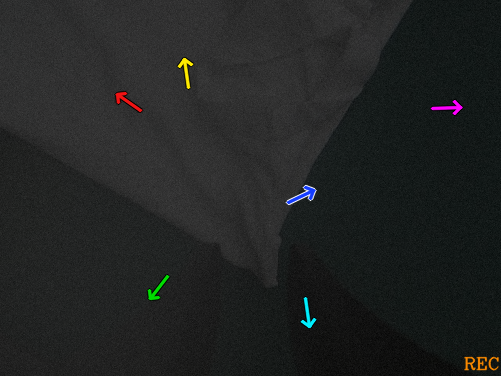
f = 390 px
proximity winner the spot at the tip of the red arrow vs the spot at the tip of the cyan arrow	the spot at the tip of the cyan arrow
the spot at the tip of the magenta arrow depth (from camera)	29.0 centimeters
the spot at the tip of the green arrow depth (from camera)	27.5 centimeters
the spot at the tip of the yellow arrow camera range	30.3 centimeters
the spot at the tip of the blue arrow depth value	28.3 centimeters
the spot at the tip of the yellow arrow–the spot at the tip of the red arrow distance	5.8 centimeters
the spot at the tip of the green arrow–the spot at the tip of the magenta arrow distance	26.5 centimeters
